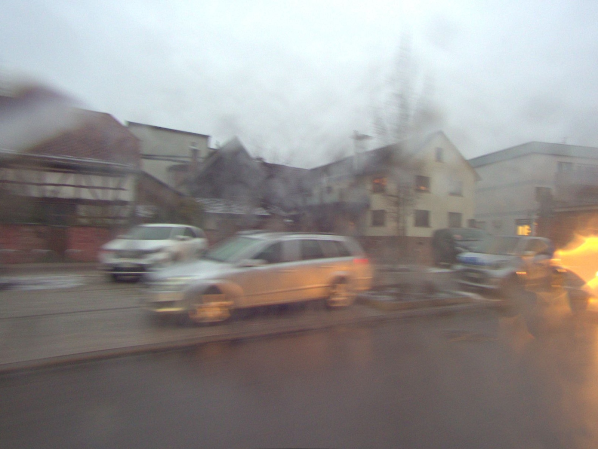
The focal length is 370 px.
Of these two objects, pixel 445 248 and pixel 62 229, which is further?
pixel 62 229

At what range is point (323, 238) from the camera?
7457 millimetres

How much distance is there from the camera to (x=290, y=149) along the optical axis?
2440cm

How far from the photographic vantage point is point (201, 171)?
2904cm

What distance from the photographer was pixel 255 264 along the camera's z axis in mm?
6204

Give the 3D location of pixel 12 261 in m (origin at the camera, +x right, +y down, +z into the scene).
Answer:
(-13.50, 1.68, 17.35)

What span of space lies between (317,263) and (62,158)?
933 inches

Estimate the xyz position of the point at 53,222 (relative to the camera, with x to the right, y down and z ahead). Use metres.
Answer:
(-15.88, -0.13, 23.80)

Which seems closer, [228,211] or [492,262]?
[492,262]

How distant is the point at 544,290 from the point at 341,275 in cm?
646

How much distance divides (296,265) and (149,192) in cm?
2283

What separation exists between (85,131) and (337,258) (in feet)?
86.7

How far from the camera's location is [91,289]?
338 inches

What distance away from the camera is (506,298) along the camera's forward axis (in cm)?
882

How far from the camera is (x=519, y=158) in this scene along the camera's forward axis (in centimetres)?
3703

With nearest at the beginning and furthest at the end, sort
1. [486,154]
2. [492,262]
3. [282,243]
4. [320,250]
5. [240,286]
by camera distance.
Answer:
[240,286]
[282,243]
[320,250]
[492,262]
[486,154]

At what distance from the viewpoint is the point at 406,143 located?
29.0ft

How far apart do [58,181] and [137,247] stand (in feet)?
60.3

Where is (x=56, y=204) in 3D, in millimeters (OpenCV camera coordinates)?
(-13029, -1021, 19784)

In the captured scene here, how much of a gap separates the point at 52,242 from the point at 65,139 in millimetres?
9867

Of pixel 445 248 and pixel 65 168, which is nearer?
pixel 445 248

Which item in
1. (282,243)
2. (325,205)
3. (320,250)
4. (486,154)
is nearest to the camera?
(282,243)

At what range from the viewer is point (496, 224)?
39632 mm
